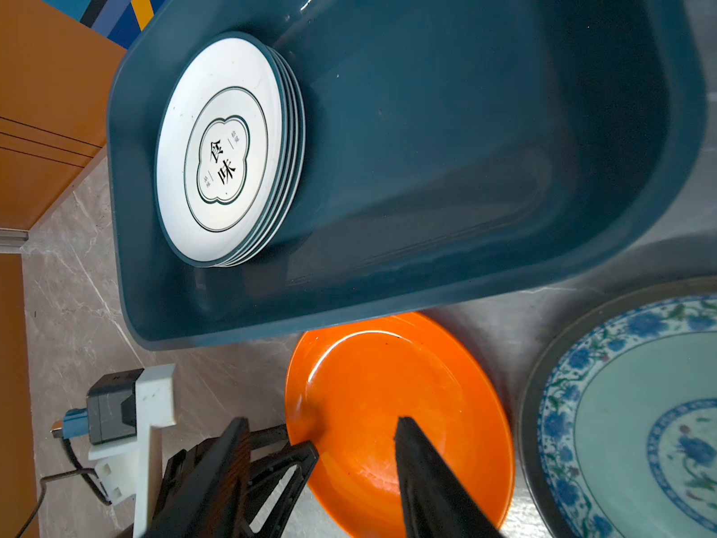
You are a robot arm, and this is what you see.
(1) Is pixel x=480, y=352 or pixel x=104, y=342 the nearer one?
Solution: Pixel x=480, y=352.
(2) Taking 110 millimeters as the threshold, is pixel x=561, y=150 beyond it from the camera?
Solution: Yes.
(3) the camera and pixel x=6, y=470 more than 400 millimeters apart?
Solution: Yes.
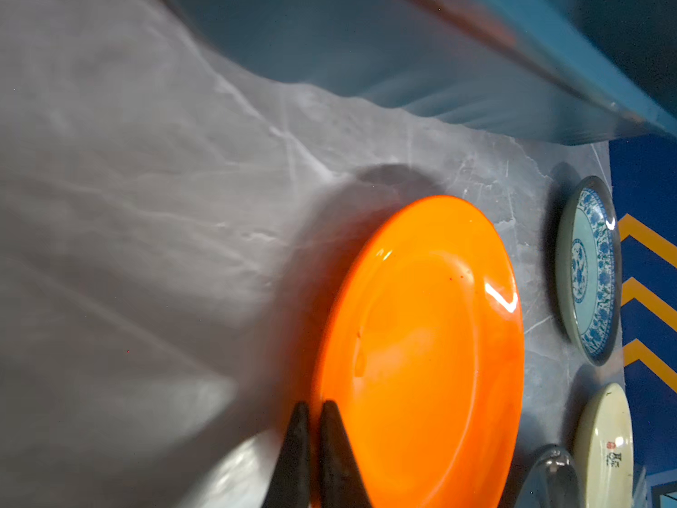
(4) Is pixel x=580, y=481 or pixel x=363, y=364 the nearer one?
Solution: Pixel x=363, y=364.
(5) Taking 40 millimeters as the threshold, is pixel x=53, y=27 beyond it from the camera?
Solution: Yes.
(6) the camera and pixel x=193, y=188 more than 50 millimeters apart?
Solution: Yes.
